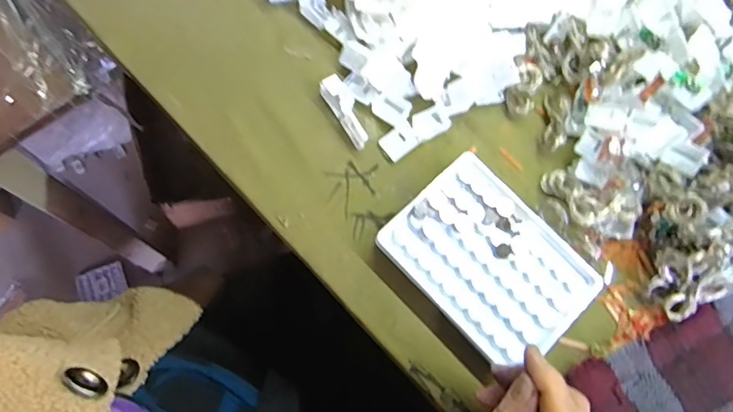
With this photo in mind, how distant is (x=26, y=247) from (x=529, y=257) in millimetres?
1082

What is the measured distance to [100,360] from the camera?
304mm

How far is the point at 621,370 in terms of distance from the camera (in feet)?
1.075

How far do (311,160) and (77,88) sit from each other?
0.212 meters

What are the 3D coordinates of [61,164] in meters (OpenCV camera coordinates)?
(-0.657, -0.089, 1.073)

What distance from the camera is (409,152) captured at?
37.2 centimetres

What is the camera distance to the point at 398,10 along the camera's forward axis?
1.213 ft

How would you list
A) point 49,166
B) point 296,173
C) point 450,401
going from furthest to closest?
1. point 49,166
2. point 296,173
3. point 450,401

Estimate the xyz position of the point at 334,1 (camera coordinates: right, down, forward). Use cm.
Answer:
(-2.5, -16.3, 39.6)

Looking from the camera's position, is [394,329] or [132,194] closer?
[394,329]

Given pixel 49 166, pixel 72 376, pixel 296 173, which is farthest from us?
pixel 49 166

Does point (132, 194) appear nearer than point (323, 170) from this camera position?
No

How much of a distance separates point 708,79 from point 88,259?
1098 mm

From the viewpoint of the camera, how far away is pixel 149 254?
1.042 m

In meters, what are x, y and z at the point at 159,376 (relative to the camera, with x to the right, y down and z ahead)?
(-0.159, 0.131, 0.383)

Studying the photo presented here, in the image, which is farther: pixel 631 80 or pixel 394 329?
pixel 631 80

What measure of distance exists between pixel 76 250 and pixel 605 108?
3.470 ft

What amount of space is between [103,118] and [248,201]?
2.883 ft

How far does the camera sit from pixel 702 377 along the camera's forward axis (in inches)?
13.11

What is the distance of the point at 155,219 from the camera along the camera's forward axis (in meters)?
1.057

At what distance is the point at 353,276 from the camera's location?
0.347 meters

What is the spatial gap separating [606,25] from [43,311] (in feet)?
1.687

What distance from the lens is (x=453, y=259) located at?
337 mm
